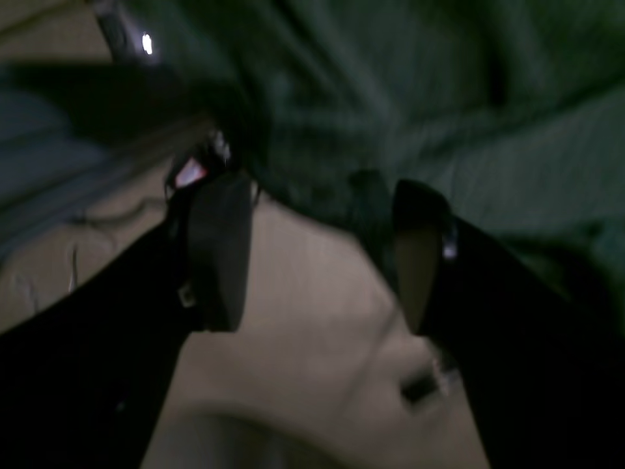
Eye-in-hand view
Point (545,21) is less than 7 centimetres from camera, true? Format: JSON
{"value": false}
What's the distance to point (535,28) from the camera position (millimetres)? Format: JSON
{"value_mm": 128}
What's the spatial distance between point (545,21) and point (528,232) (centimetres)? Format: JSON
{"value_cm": 8.0}
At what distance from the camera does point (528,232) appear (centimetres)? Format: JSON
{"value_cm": 15.1}
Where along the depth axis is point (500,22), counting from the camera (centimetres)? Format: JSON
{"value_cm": 12.8}
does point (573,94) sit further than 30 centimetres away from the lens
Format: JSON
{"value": false}
